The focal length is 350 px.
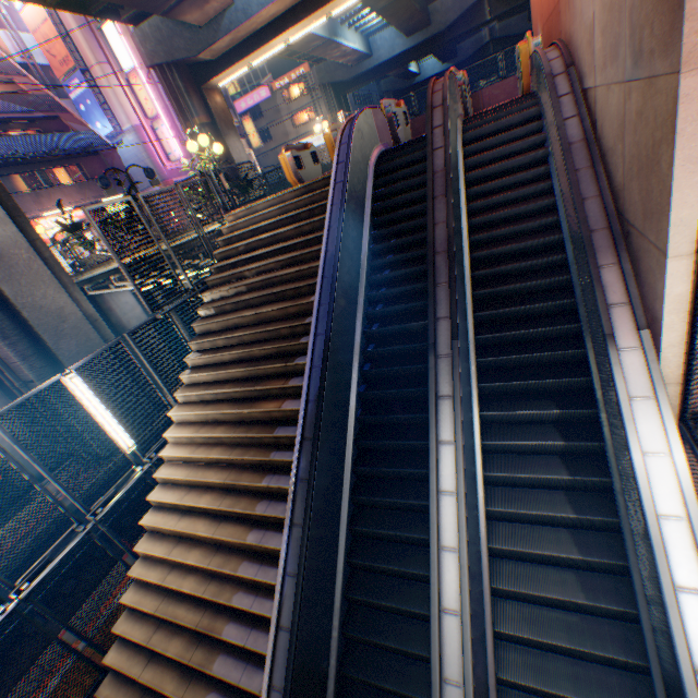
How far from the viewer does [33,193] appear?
870 inches

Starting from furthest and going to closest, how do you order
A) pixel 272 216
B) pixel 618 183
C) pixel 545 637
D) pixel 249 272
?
pixel 272 216, pixel 249 272, pixel 618 183, pixel 545 637

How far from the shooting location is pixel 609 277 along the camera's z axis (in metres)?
4.16

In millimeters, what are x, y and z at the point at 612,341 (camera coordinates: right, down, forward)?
(2889, -78, 3828)

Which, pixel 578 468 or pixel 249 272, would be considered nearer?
pixel 578 468

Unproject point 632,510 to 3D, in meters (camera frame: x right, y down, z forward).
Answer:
(2.91, 1.67, 3.59)

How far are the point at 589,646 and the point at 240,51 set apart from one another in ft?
79.0

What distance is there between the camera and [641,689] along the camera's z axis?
3.49m

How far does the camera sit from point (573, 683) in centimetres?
369

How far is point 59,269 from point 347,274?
12.1 metres

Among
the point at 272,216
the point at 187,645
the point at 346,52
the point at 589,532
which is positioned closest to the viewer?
the point at 589,532

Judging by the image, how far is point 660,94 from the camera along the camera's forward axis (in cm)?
302

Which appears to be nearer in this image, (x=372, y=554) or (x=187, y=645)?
(x=372, y=554)

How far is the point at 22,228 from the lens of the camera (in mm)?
11656

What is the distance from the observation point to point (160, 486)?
718cm

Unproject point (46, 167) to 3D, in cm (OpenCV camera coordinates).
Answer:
(-2085, -1251, 2405)

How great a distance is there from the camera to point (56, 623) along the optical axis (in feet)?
30.3

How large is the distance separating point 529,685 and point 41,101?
129ft

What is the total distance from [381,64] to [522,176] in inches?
1398

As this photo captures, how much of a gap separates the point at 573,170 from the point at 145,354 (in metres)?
8.45

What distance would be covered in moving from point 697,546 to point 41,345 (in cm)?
1605

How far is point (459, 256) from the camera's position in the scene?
555 cm
